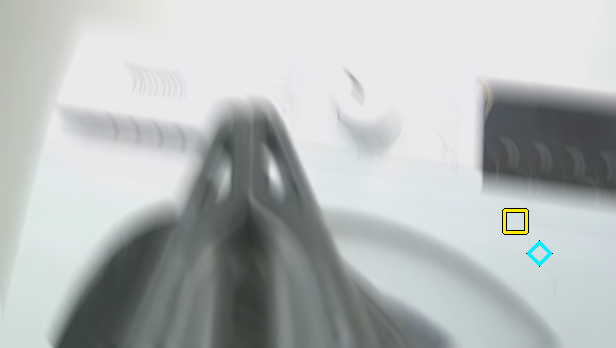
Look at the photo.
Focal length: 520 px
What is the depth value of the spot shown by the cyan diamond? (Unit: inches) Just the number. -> 17.0
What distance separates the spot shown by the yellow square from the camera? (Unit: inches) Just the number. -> 17.2
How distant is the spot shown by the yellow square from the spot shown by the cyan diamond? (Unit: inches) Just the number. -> 1.1
